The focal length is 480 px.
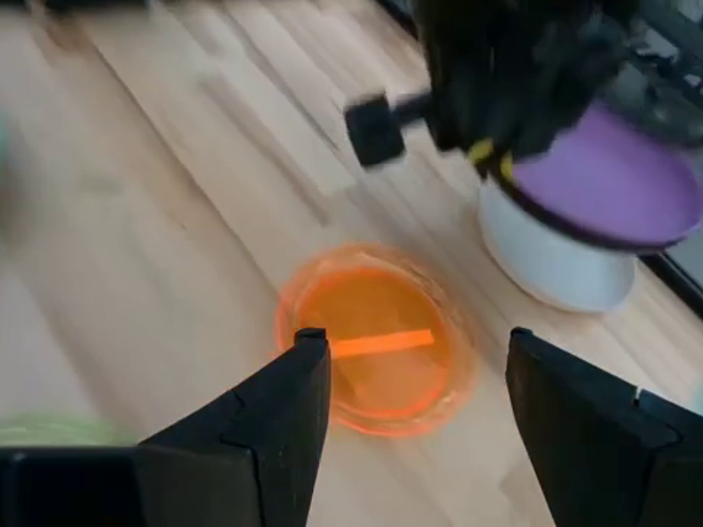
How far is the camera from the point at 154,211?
381 mm

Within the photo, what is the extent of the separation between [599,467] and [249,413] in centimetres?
5.2

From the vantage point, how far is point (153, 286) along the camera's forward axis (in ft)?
1.134

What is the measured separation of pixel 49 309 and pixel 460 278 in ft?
1.040

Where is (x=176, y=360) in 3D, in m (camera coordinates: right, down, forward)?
(-0.115, 0.064, 0.320)

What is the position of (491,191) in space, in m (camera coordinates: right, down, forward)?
(0.152, -0.079, 0.509)

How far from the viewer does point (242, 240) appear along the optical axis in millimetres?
389

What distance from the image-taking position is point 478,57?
273 mm

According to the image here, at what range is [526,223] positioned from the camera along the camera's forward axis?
0.502 metres

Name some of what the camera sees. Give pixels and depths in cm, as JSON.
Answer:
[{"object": "white plate", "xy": [555, 267], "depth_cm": 47.8}]

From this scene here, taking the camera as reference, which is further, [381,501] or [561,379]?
[381,501]

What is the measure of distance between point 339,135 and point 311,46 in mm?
151

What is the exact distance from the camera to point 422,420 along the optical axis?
0.343 m

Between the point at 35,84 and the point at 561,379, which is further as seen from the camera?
the point at 35,84

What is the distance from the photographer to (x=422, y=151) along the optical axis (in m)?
0.521

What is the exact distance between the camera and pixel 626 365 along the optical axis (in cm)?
43.4

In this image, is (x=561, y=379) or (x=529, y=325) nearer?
(x=561, y=379)

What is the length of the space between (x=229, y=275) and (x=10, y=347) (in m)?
0.139
